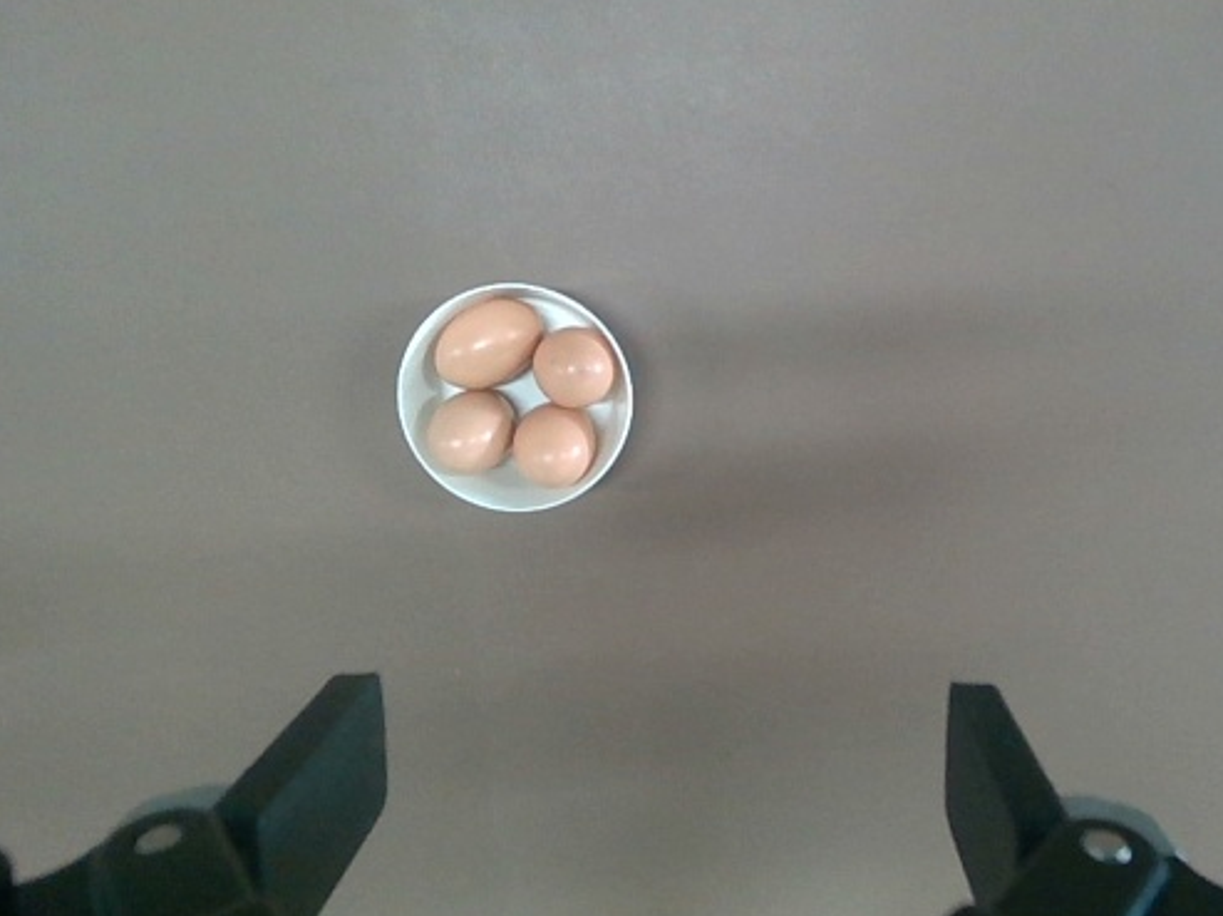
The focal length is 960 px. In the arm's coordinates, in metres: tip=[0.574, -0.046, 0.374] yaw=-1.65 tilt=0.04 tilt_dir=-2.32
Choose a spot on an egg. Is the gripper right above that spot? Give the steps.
Egg: at (487, 343)
Spot straight below the gripper: (688, 365)
Gap right in the picture ≈ -0.102 m
Gap up in the picture ≈ 0.019 m
Picture right, in the arm's axes = (cos(yaw), sin(yaw)) = (cos(-1.65), sin(-1.65)) = (-0.079, -0.997)
Picture up, in the arm's axes = (-sin(yaw), cos(yaw)) = (0.997, -0.079)
Move = gap right × picture right + gap up × picture up = -0.102 × (-0.079, -0.997) + 0.019 × (0.997, -0.079) = (0.027, 0.100) m
New position = tip + move = (0.574, -0.046) + (0.027, 0.100) = (0.601, 0.054) m
Length of the move = √(0.027² + 0.100²) = 0.104 m
Lined up (within 0.02 m)? 0.104 ≥ 0.02, so no
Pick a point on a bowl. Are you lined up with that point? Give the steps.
Bowl: at (497, 487)
Spot straight below the gripper: (688, 365)
Gap right in the picture ≈ -0.101 m
Gap up in the picture ≈ -0.057 m
Picture right, in the arm's axes = (cos(yaw), sin(yaw)) = (cos(-1.65), sin(-1.65)) = (-0.079, -0.997)
Picture up, in the arm's axes = (-sin(yaw), cos(yaw)) = (0.997, -0.079)
Move = gap right × picture right + gap up × picture up = -0.101 × (-0.079, -0.997) + (-0.057) × (0.997, -0.079) = (-0.049, 0.105) m
New position = tip + move = (0.574, -0.046) + (-0.049, 0.105) = (0.525, 0.059) m
Length of the move = √((-0.049)² + 0.105²) = 0.116 m
Lined up (within 0.02 m)? 0.116 ≥ 0.02, so no
